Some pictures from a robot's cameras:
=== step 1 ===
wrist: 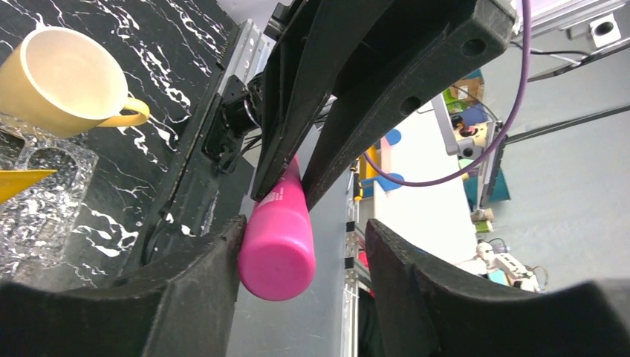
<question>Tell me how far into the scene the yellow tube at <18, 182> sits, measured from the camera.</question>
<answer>193mm.</answer>
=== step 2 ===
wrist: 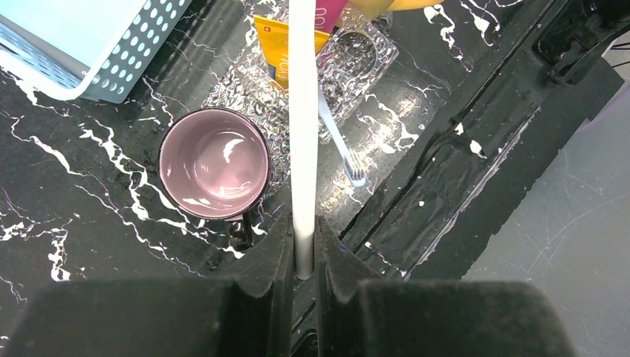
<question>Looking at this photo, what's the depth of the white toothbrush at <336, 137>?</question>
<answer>238mm.</answer>
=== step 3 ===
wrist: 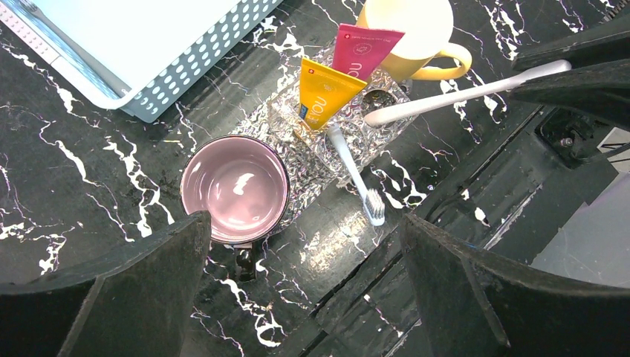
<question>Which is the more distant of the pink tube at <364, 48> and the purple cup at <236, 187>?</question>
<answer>The purple cup.</answer>
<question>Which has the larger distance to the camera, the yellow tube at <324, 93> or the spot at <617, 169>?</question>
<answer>The spot at <617, 169>.</answer>
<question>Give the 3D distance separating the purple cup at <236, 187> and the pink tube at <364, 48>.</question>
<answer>181mm.</answer>
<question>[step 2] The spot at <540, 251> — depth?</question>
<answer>385mm.</answer>
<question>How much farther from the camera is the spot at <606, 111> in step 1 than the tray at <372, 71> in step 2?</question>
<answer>2126mm.</answer>
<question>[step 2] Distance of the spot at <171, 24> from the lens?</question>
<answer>317mm.</answer>
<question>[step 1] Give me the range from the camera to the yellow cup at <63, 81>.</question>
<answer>275mm.</answer>
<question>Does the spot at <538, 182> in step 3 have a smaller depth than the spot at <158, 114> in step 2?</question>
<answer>No.</answer>
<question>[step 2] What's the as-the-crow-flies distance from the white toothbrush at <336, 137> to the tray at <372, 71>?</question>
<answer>77mm.</answer>
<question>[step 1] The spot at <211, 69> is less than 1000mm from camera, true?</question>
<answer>Yes.</answer>
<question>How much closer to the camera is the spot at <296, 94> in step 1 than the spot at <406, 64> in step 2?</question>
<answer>219mm.</answer>
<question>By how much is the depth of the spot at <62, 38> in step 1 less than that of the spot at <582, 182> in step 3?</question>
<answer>135mm.</answer>
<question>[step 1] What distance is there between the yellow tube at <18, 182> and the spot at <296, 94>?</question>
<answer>184mm.</answer>
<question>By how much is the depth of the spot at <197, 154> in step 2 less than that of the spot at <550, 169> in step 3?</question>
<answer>83mm.</answer>
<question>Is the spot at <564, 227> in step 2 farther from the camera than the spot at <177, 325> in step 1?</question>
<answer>Yes.</answer>
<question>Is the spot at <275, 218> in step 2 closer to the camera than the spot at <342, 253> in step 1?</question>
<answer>Yes.</answer>
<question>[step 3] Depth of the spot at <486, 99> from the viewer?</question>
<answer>399mm.</answer>
